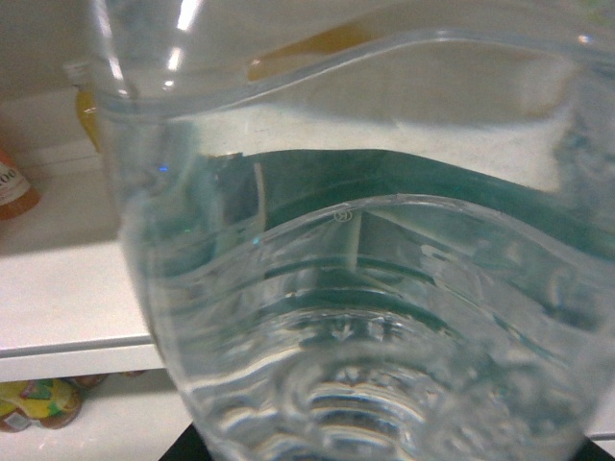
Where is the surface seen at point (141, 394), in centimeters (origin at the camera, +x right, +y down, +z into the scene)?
(-28.7, 25.2, 63.4)

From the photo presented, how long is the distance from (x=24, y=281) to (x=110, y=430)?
0.967ft

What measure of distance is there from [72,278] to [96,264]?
0.089 feet

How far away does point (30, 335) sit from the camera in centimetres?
36.4

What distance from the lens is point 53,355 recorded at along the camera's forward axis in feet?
1.15

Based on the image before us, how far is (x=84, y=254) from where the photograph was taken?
1.487 feet

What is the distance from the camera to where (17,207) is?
0.55 m

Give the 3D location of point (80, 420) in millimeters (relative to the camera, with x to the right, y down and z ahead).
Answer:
(-378, 286, 615)

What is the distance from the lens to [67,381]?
2.008ft

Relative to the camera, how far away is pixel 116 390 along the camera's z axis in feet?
2.12

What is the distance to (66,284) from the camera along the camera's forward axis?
41.4 centimetres

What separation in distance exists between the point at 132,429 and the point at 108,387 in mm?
105

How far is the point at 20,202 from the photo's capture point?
0.55 metres

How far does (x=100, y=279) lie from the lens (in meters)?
0.41

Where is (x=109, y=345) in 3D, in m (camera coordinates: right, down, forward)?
(-0.185, 0.092, 0.343)
